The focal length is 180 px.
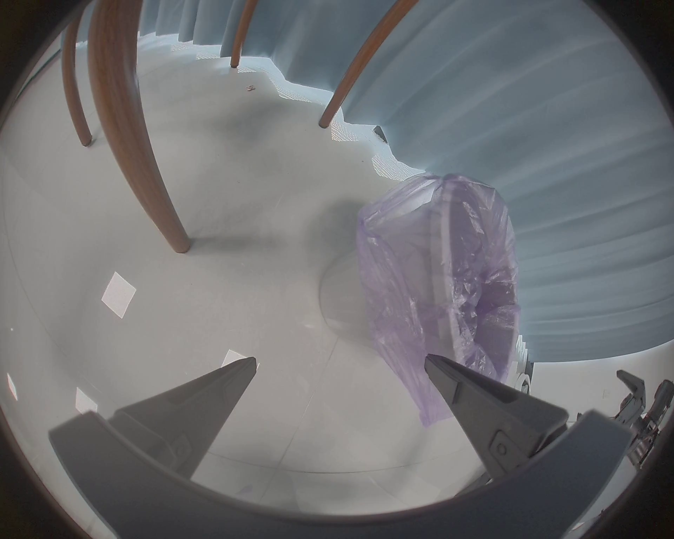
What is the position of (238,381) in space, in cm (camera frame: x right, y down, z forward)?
(-4.7, 5.4, 7.2)

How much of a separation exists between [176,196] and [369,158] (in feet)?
1.48

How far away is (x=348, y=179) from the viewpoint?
39.3 centimetres

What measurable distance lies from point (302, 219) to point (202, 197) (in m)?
0.18

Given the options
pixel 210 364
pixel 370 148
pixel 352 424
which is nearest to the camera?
pixel 210 364

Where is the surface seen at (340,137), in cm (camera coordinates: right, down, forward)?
(1.1, -34.6, 41.0)

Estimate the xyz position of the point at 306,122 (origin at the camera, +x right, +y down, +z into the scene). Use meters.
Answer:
(-0.074, -0.359, 0.366)

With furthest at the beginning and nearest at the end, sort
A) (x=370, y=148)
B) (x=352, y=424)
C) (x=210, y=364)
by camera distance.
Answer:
1. (x=370, y=148)
2. (x=352, y=424)
3. (x=210, y=364)

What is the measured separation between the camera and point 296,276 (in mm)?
300

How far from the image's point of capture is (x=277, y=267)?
287 mm

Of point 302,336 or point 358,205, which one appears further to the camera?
point 358,205

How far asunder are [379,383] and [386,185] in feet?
1.59

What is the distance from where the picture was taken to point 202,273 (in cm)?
23.0

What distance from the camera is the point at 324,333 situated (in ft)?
1.00

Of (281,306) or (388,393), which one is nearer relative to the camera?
(281,306)

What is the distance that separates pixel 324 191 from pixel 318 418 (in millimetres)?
437

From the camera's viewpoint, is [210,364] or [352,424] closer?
[210,364]

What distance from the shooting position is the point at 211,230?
0.24 m

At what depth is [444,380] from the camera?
0.233 ft

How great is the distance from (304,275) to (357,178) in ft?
0.89

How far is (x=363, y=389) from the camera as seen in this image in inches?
12.71

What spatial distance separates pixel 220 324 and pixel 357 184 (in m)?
0.40

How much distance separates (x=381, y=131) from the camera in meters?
0.47
